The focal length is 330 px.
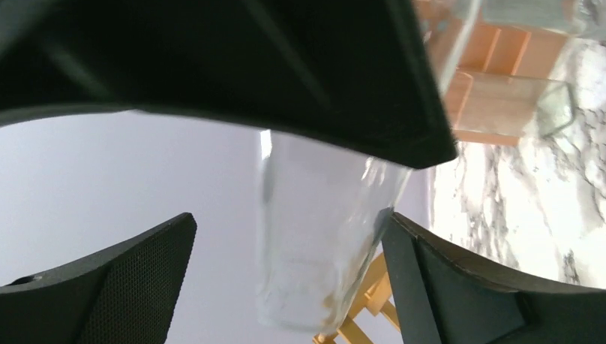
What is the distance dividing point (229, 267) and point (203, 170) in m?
0.215

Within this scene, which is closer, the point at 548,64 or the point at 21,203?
the point at 548,64

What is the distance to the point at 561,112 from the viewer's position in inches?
14.10

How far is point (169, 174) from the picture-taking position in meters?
0.699

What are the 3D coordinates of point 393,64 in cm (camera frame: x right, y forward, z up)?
(1.9, 6.9, 2.2)

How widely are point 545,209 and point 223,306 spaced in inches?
22.18

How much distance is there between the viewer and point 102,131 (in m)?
0.710

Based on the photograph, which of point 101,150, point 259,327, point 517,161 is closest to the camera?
point 517,161

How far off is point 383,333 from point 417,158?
66.0 cm

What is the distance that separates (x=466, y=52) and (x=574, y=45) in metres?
0.112

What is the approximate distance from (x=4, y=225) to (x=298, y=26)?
0.847m

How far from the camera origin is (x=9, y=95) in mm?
65

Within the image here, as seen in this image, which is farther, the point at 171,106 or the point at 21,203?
the point at 21,203

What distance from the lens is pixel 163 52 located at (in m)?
0.067

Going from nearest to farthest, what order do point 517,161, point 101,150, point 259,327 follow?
point 517,161 < point 259,327 < point 101,150

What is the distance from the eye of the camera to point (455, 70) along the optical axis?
41.1 cm

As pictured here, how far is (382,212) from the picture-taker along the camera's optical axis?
5.07 inches

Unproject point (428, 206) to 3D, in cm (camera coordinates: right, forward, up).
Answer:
(26.8, 69.1, -7.3)

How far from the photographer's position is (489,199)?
0.475 meters

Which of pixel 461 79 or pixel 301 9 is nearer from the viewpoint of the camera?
pixel 301 9

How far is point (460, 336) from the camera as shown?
7.7 centimetres

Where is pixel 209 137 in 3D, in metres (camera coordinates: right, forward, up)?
(-0.208, 0.724, 0.076)
